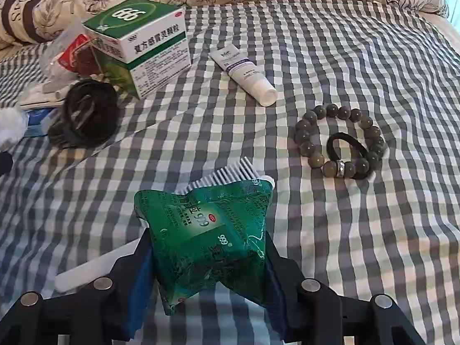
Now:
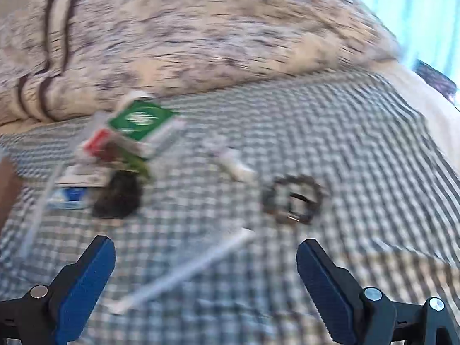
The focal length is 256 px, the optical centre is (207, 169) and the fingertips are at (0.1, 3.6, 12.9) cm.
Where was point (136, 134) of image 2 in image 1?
[116, 31]
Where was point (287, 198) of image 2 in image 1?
[330, 137]
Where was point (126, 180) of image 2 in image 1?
[100, 95]
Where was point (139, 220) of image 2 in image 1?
[109, 151]
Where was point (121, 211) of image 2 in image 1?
[88, 138]
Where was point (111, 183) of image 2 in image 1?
[76, 97]
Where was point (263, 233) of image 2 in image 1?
[292, 186]
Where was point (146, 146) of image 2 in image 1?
[128, 44]
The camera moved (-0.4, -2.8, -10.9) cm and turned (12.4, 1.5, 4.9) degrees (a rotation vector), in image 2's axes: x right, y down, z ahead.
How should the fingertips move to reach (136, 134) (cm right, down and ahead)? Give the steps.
Same point in image 1: (116, 31)
Lens distortion: too large to triangulate
Depth ≈ 32.8 cm
Right of the camera ≈ -9.5 cm
Down from the camera ≈ -4.6 cm
Offset = (right, down, depth) - fingertips = (-9.5, -4.6, 32.8) - (0.1, 3.6, 12.9) = (-9.6, -8.2, 19.9) cm
If I closed now, would that point be between the fingertips? no
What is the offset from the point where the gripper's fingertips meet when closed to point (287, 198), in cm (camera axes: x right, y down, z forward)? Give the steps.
Same point in image 1: (330, 137)
Lens distortion: too large to triangulate
Depth ≈ 30.4 cm
Right of the camera ≈ 9.9 cm
Down from the camera ≈ 3.5 cm
Offset = (right, down, depth) - fingertips = (9.9, 3.5, 30.4) - (0.1, 3.6, 12.9) = (9.8, -0.1, 17.5) cm
If I closed now, would that point be between the fingertips? no
